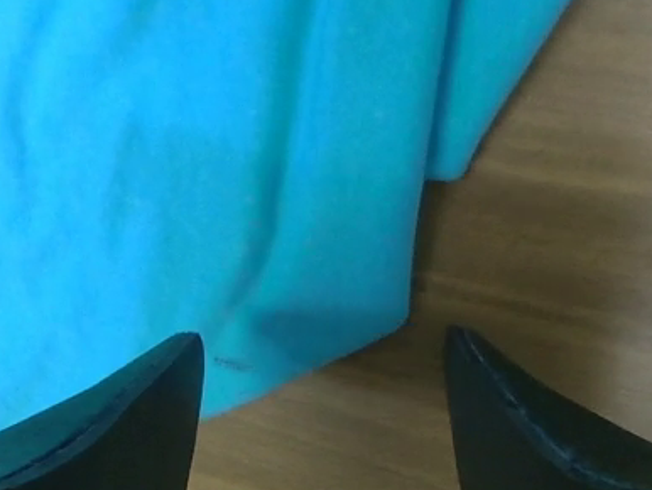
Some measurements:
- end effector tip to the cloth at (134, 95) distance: 2.8 inches.
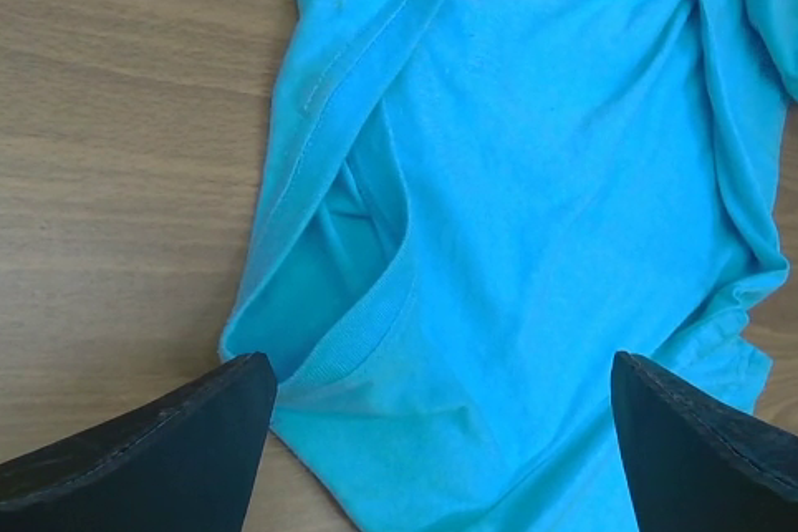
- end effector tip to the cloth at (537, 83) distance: 7.5 inches.
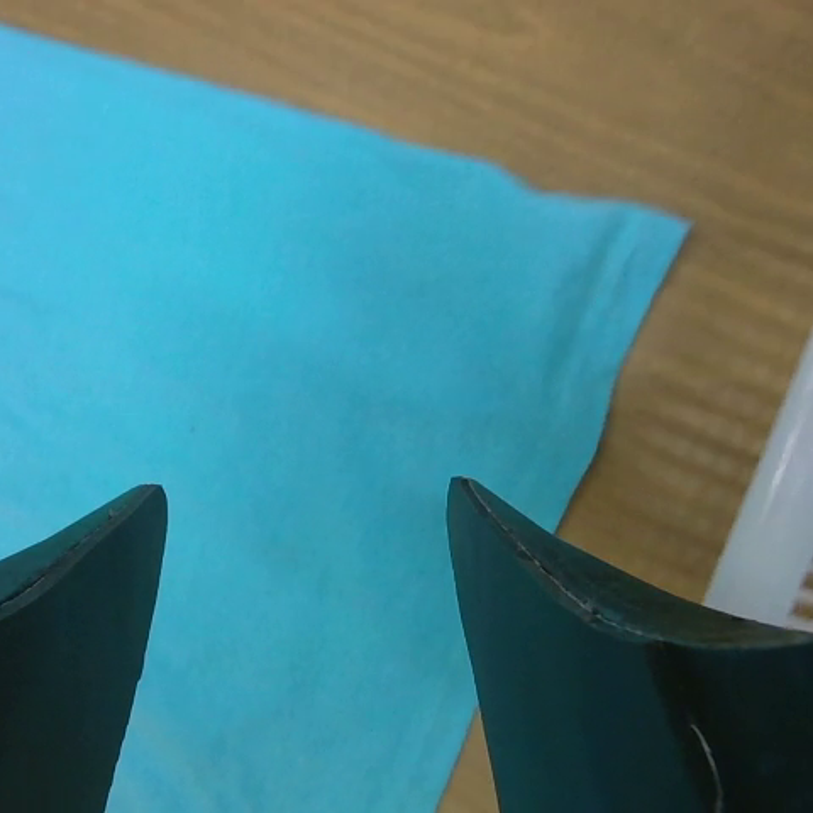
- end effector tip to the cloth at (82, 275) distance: 7.5 inches.
